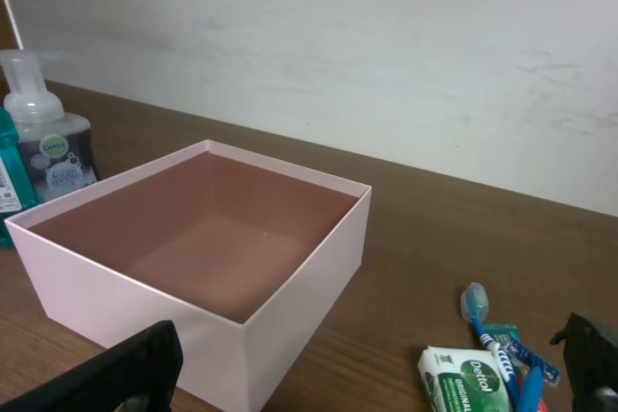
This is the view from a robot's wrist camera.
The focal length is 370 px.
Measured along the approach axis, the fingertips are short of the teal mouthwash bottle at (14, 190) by 9.5 in.
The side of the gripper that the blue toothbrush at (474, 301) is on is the right.
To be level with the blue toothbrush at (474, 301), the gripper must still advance 7.6 in.
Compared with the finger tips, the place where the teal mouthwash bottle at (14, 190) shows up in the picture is higher.
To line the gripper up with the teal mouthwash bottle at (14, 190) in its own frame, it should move 12.6 in to the left and 2.3 in down.
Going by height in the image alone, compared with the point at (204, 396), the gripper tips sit higher.
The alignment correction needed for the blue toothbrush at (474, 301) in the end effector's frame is 4.0 in to the right and 5.7 in down.
